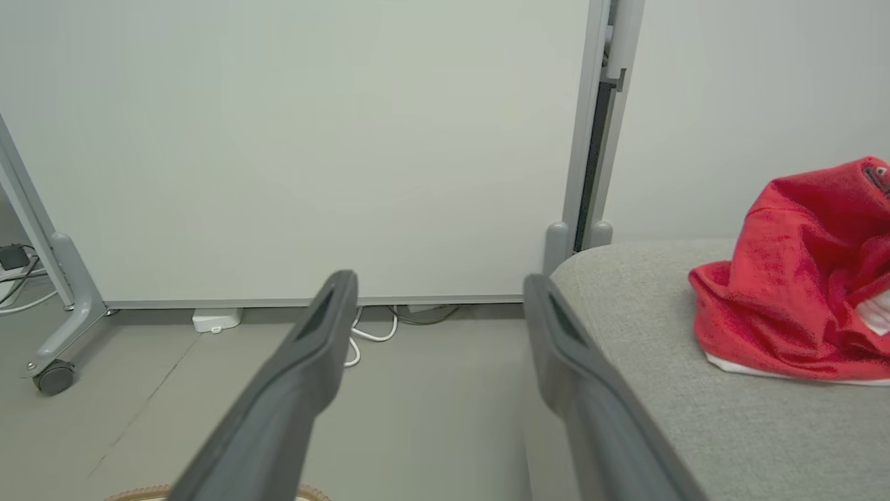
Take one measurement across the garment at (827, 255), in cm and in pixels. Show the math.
Real span ≈ 14.8 cm
Endpoints: (808, 173), (858, 383)
Span in pixels = √((858 - 808)² + (383 - 173)²) = 216 px
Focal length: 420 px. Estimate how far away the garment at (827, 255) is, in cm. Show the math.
Distance from the camera = focal length × real span / span in pixels = 420 × 14.8 / 216 = 28.8 cm
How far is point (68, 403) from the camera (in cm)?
72.7
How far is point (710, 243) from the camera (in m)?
0.467
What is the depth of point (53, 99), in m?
0.648
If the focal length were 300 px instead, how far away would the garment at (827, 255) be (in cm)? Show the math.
Distance from the camera = focal length × real span / span in pixels = 300 × 14.8 / 216 = 20.6 cm
